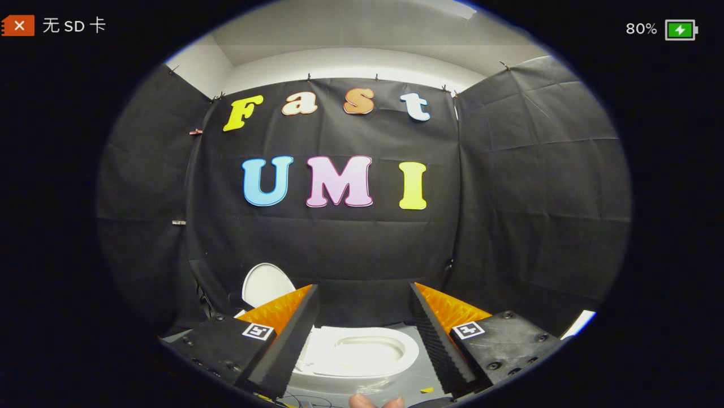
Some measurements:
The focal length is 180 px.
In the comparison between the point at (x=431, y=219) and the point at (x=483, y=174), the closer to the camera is the point at (x=483, y=174).
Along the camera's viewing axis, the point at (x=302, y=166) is 98 cm out.
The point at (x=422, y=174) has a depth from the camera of 104 cm.
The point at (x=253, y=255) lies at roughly 93 cm from the camera.
